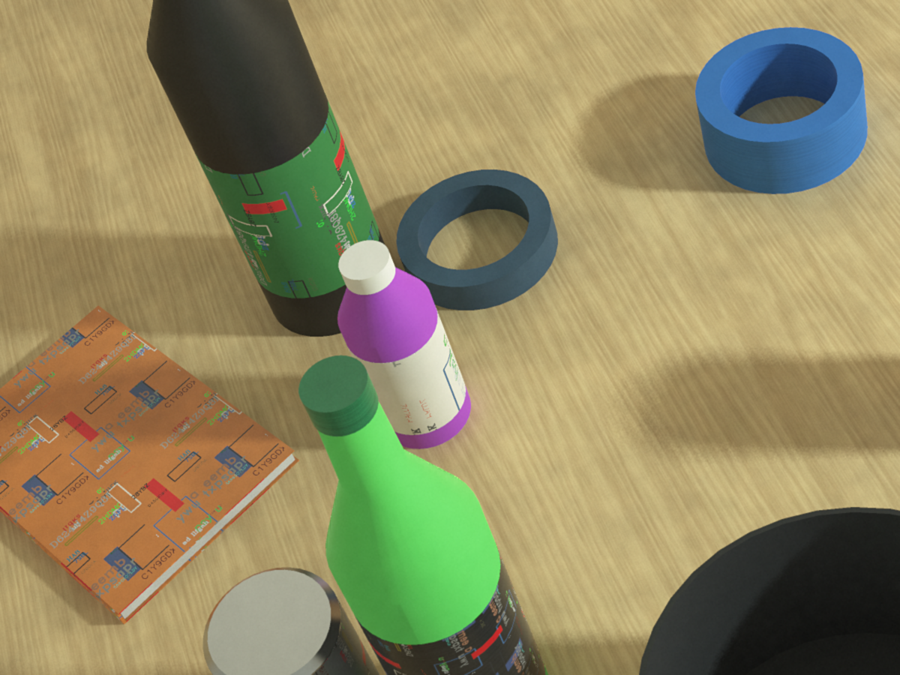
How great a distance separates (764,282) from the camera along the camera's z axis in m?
1.099

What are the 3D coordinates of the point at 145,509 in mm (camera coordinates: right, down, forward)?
(-190, 107, 1087)

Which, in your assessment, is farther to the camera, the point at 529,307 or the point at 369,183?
the point at 369,183

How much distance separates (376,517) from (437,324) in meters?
0.275

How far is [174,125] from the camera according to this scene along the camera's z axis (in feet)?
4.389

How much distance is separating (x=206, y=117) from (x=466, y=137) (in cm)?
28.3

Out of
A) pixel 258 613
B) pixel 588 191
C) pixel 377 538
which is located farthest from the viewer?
pixel 588 191

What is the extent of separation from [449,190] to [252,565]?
0.297 m

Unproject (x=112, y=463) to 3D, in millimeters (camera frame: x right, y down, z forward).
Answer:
(-216, 81, 1118)

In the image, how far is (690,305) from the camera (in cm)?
110.1

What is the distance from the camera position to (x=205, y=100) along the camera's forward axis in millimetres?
1001

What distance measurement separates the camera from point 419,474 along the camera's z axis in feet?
2.542

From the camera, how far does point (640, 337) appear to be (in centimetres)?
109.5

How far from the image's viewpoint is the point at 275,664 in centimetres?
87.3

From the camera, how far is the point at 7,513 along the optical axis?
1114mm

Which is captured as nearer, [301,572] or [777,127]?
[301,572]

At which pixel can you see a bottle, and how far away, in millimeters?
[401,347], 1007 millimeters

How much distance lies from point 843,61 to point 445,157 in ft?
0.935
